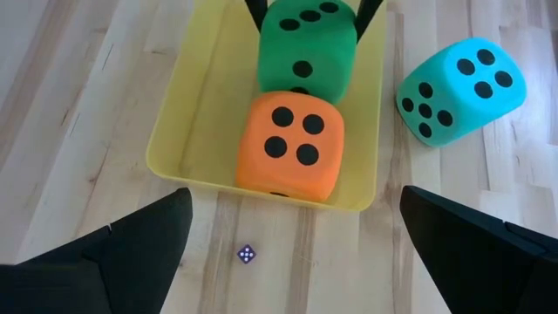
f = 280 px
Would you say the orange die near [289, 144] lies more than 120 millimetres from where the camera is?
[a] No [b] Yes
[b]

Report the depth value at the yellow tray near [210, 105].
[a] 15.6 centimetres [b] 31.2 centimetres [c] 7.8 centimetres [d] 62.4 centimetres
[b]

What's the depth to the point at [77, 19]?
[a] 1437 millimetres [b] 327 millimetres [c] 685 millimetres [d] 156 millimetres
[b]

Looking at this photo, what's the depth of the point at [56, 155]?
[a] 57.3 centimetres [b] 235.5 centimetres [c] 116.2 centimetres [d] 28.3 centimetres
[d]

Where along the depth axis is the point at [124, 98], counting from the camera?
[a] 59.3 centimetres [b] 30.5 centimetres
[b]

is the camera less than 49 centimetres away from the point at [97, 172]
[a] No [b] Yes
[b]

